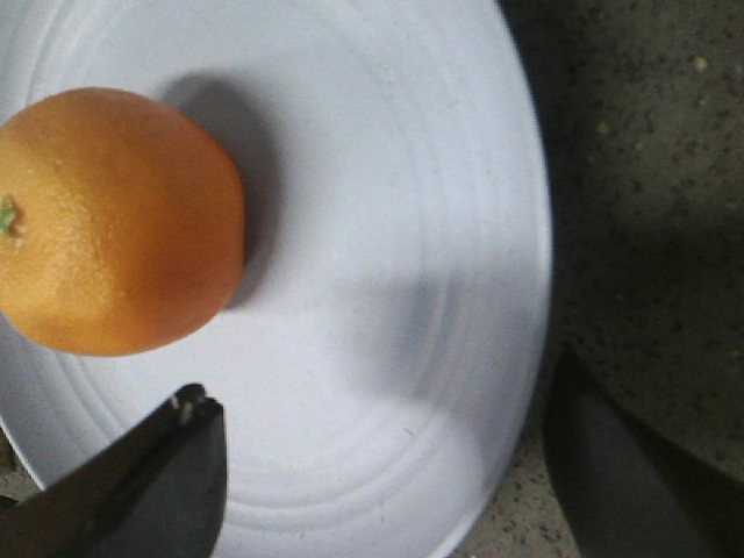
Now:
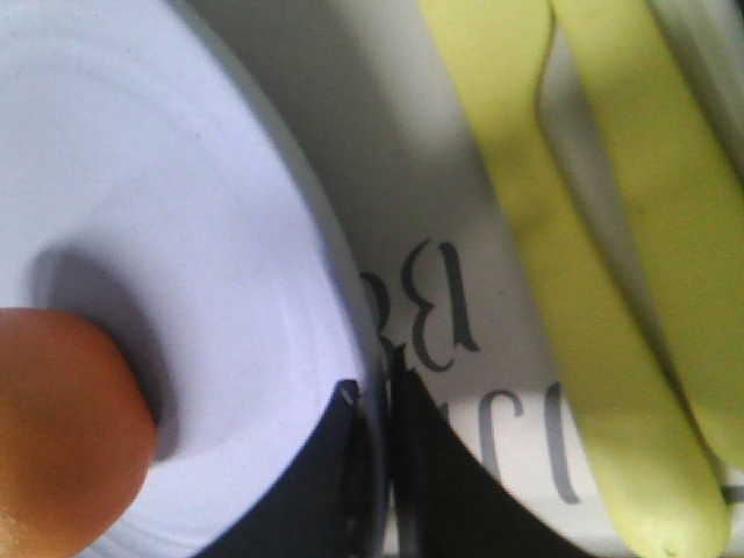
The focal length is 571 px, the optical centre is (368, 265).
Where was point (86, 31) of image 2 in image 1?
out of view
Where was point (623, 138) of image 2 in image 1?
out of view
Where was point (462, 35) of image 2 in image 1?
out of view
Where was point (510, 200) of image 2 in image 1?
out of view
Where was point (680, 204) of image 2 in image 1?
out of view
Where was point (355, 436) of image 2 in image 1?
on the gripper
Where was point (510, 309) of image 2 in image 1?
out of view
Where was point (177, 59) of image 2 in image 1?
out of view
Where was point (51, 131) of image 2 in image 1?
out of view
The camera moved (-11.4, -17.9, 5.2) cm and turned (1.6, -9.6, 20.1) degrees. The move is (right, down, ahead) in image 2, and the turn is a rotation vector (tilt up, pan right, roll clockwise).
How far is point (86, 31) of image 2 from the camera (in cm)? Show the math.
In image 1: out of view, so can't triangulate
Depth ≈ 14.0 cm
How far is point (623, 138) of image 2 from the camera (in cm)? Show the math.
In image 1: out of view, so can't triangulate
Depth ≈ 9.7 cm
